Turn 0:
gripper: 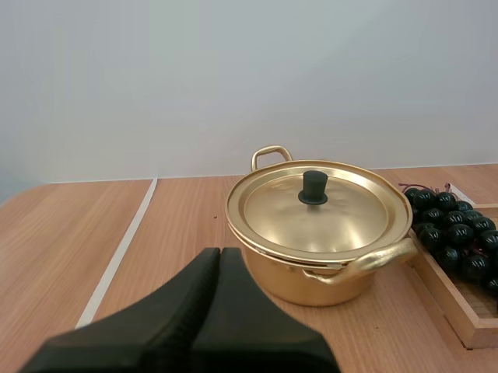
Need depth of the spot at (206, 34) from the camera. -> 39.2 cm.
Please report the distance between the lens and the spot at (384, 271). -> 30.6 cm.
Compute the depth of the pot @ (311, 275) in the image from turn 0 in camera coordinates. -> 22.8 cm.
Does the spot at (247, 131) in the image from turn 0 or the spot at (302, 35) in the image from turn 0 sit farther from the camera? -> The spot at (247, 131) in the image from turn 0.
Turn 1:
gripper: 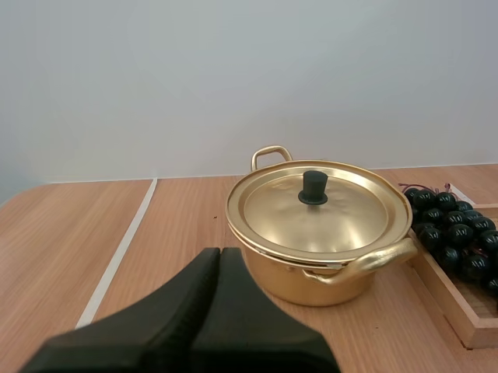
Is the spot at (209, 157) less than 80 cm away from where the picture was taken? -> Yes.
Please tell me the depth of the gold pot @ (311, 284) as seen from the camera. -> 24.4 cm.
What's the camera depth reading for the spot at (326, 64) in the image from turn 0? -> 41.6 cm.
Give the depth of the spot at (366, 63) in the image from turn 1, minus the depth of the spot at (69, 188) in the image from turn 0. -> -6.4 cm.
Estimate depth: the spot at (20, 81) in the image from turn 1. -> 41.5 cm.
